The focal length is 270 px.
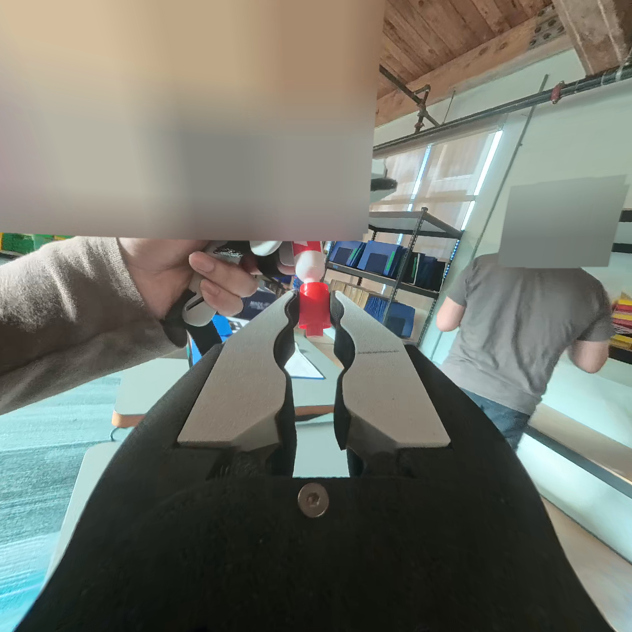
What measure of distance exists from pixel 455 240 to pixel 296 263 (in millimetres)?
2911

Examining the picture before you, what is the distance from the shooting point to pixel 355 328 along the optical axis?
10.3 cm

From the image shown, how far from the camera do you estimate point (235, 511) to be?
0.049 metres

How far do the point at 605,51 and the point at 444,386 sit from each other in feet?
9.647

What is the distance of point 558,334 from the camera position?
907mm

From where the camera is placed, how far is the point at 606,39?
1613mm

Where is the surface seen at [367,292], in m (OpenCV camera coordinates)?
(0.551, -0.254, 2.820)

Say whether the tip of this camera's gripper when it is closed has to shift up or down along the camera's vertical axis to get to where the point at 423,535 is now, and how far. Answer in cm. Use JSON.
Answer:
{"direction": "down", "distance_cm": 5.1}

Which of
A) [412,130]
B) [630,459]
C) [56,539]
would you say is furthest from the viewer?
[412,130]

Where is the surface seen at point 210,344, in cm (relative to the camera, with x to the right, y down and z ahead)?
(-9.2, 2.5, 23.1)

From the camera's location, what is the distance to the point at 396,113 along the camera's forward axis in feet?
11.090

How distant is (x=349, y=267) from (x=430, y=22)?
2.311 meters

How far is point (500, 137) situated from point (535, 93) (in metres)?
0.343

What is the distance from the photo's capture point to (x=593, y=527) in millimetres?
1613

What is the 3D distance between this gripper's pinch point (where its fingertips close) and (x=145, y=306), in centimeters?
11.3

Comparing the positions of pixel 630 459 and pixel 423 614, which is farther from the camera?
pixel 630 459

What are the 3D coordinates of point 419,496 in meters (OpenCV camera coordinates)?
(0.020, 0.035, 0.051)

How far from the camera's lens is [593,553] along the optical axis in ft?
4.803

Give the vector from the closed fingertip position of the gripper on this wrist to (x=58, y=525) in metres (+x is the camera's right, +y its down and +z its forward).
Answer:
(-0.933, 0.773, 0.808)

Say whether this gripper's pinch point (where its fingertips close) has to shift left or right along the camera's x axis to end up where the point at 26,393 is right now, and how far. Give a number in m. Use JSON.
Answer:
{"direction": "left", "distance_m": 0.179}

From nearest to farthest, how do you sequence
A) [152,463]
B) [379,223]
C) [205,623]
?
[205,623], [152,463], [379,223]

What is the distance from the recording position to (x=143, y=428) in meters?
0.067

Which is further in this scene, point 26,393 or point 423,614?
point 26,393

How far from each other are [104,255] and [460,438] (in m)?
0.194

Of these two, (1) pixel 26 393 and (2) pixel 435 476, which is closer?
(2) pixel 435 476

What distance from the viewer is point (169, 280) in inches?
7.06

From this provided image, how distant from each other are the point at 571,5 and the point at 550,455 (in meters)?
2.739
